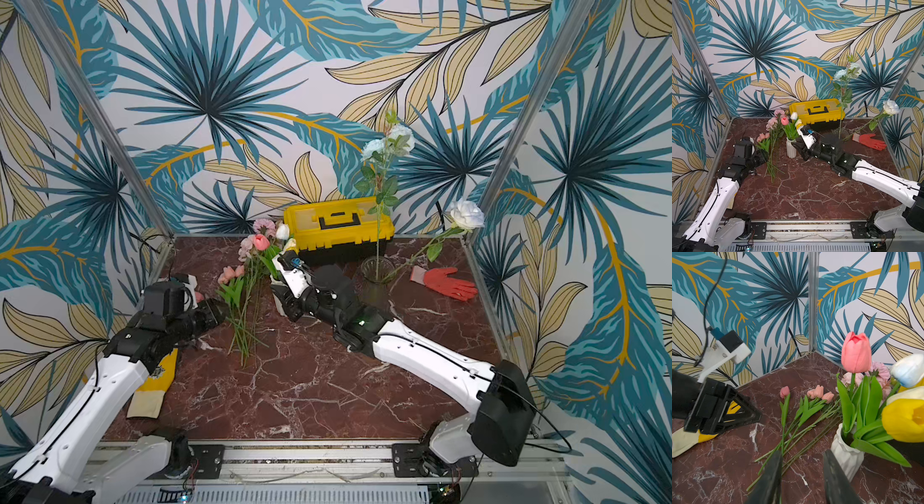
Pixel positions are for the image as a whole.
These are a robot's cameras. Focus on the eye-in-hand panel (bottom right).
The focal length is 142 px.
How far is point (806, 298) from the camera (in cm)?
67.9
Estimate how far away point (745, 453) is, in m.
0.40
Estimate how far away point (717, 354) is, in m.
0.22
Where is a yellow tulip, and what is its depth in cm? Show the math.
Pixel: (909, 419)
Endpoints: (911, 399), (911, 442)
Span in the image = 442 − 399 = 43 px
Physical span ≈ 3.4 cm
Distance = focal length × physical span / span in the image = 142 × 3.4 / 43 = 11.2 cm
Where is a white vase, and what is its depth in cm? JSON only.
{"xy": [846, 454], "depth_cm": 23.9}
